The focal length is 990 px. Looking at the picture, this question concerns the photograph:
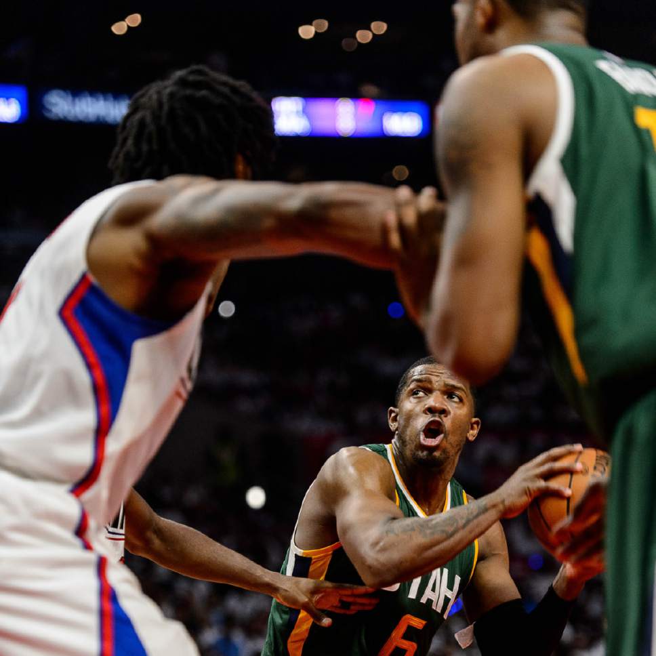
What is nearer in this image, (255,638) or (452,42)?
(255,638)

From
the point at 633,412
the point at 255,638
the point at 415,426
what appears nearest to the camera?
the point at 633,412

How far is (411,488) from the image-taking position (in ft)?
13.5

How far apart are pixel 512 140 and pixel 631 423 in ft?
1.81

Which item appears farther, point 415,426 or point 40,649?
point 415,426

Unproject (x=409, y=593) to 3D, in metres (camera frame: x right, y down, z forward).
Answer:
(0.32, 1.03, 3.83)

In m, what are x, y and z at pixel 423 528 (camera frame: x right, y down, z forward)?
(0.30, 0.63, 3.10)

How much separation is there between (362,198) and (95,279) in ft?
2.10

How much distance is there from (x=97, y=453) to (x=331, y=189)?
786mm

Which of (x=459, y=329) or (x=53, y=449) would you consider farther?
(x=53, y=449)

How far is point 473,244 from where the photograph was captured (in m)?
1.79

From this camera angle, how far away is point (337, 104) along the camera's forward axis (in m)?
18.4

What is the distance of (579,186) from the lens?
6.00 ft

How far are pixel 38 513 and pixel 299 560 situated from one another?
6.56 feet

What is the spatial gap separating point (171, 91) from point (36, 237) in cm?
1900

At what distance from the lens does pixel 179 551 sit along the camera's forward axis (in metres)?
3.64

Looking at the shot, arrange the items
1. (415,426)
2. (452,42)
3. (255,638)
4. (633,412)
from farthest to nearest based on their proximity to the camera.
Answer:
(452,42) → (255,638) → (415,426) → (633,412)

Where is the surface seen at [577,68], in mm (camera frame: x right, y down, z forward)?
(477, -498, 1891)

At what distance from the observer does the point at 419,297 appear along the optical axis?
200cm

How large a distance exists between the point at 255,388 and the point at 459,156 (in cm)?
1762

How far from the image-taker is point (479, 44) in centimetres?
214

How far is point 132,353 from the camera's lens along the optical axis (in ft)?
7.31

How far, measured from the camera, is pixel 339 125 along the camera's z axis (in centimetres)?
1830
